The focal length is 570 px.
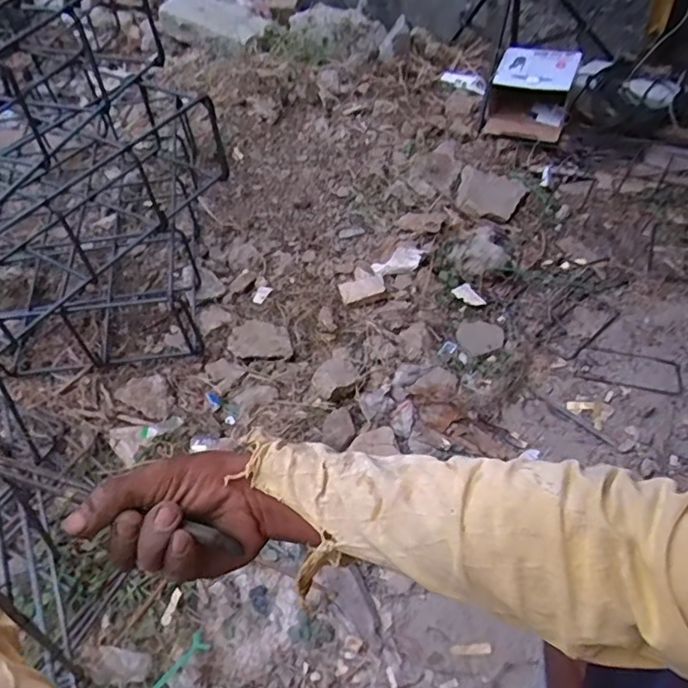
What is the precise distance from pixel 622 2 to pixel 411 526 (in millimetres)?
2036

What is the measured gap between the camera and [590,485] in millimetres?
313

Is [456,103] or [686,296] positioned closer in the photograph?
[686,296]

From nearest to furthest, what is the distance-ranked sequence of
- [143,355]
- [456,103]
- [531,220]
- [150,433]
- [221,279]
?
[150,433] < [143,355] < [221,279] < [531,220] < [456,103]

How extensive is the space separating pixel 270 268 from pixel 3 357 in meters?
0.602

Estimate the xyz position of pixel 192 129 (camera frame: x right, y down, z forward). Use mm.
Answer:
(-431, -610, 1611)

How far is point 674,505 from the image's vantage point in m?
0.293

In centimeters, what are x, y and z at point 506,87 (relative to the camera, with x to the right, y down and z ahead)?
(48.0, -75.8, 167.1)

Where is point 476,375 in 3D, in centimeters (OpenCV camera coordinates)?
(27.1, 6.3, 115.7)

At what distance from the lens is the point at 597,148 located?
1.648 m

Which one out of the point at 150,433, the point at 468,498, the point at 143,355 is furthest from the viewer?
the point at 143,355

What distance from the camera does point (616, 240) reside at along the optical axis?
1.444 m

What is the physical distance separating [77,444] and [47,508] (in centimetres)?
12.3

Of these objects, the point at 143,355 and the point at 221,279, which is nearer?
the point at 143,355

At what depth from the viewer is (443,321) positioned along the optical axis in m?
1.255

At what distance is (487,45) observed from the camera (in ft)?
5.945

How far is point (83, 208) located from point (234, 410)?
0.768 meters

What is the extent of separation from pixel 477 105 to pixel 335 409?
3.685ft

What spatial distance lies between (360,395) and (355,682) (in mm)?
491

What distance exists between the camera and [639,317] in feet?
4.099

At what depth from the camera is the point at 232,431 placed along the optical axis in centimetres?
108.5

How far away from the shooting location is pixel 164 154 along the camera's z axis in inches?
57.48

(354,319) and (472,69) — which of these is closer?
(354,319)
